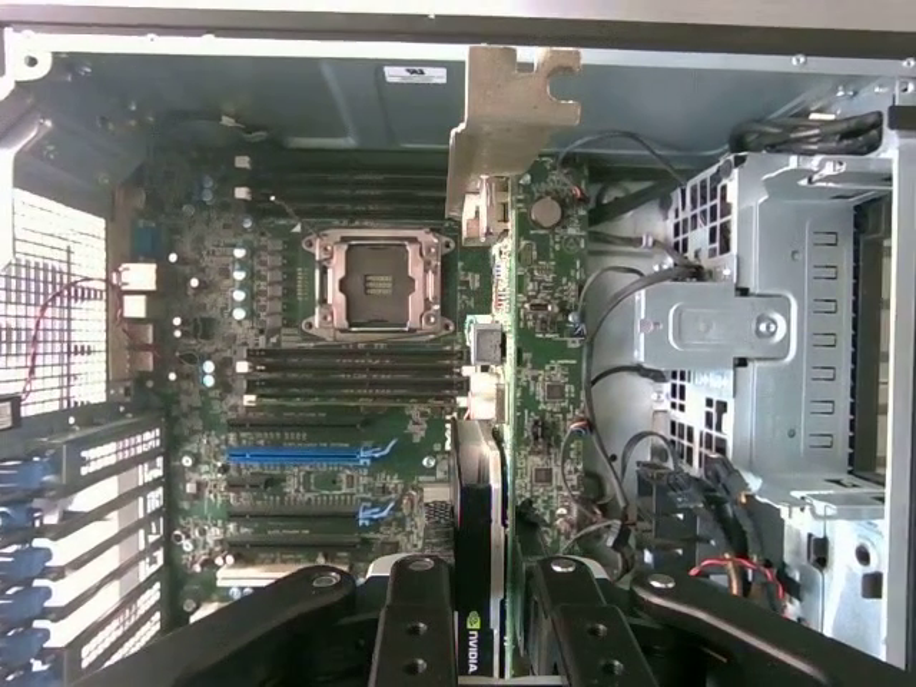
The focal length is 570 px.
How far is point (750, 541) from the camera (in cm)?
30.9
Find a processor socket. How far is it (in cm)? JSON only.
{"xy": [377, 275], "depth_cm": 38.3}
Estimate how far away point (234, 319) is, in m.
0.382
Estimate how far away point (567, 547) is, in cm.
38.9
